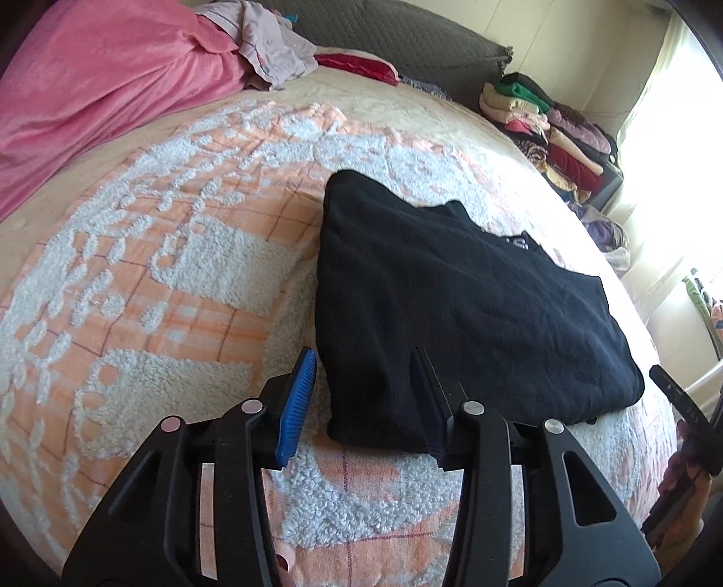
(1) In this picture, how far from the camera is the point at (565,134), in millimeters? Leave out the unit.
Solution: 1183
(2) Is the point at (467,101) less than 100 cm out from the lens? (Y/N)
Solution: N
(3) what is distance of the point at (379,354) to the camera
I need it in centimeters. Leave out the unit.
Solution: 13.4
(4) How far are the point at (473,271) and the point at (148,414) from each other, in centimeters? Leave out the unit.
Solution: 24.4
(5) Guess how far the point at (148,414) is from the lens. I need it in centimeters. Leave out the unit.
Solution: 10.1
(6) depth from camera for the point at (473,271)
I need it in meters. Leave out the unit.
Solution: 0.214
